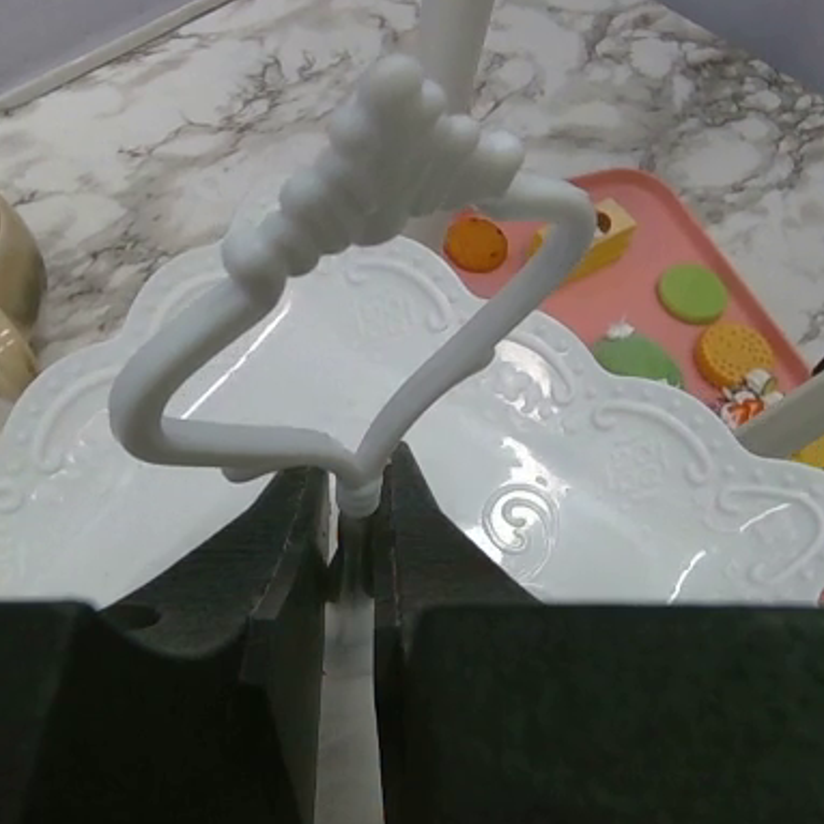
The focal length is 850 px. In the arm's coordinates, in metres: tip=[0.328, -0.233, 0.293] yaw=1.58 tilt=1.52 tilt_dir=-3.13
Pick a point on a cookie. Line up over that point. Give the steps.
Cookie: pixel (691, 293)
Spot straight below the gripper: (316, 774)
Error right in the image ~ 0.223 m
Error up in the image ~ 0.282 m
Image right, in the arm's axes = (cos(yaw), sin(yaw)) = (cos(1.58), sin(1.58)) = (-0.009, 1.000)
Image up, in the arm's axes = (-sin(yaw), cos(yaw)) = (-1.000, -0.009)
Move = error right * image right + error up * image up = 0.223 * (-0.009, 1.000) + 0.282 * (-1.000, -0.009) = (-0.284, 0.220) m
New position = tip + move = (0.328, -0.233) + (-0.284, 0.220) = (0.044, -0.013) m
Distance to move = sqrt((-0.284)**2 + 0.220**2) = 0.359 m
Lined up to begin with (within 0.02 m)? 0.359 >= 0.02, so no
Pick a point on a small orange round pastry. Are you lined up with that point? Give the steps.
Small orange round pastry: pixel (728, 351)
Spot straight below the gripper: (316, 774)
Error right in the image ~ 0.235 m
Error up in the image ~ 0.235 m
Image right, in the arm's axes = (cos(yaw), sin(yaw)) = (cos(1.58), sin(1.58)) = (-0.009, 1.000)
Image up, in the arm's axes = (-sin(yaw), cos(yaw)) = (-1.000, -0.009)
Move = error right * image right + error up * image up = 0.235 * (-0.009, 1.000) + 0.235 * (-1.000, -0.009) = (-0.237, 0.233) m
New position = tip + move = (0.328, -0.233) + (-0.237, 0.233) = (0.091, 0.000) m
Distance to move = sqrt((-0.237)**2 + 0.233**2) = 0.332 m
Lined up (within 0.02 m)? 0.332 >= 0.02, so no
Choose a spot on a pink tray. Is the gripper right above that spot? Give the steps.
Pink tray: pixel (618, 293)
Spot straight below the gripper: (316, 774)
Error right in the image ~ 0.177 m
Error up in the image ~ 0.282 m
Image right, in the arm's axes = (cos(yaw), sin(yaw)) = (cos(1.58), sin(1.58)) = (-0.009, 1.000)
Image up, in the arm's axes = (-sin(yaw), cos(yaw)) = (-1.000, -0.009)
Move = error right * image right + error up * image up = 0.177 * (-0.009, 1.000) + 0.282 * (-1.000, -0.009) = (-0.284, 0.174) m
New position = tip + move = (0.328, -0.233) + (-0.284, 0.174) = (0.044, -0.059) m
Distance to move = sqrt((-0.284)**2 + 0.174**2) = 0.333 m
Lined up (within 0.02 m)? 0.333 >= 0.02, so no
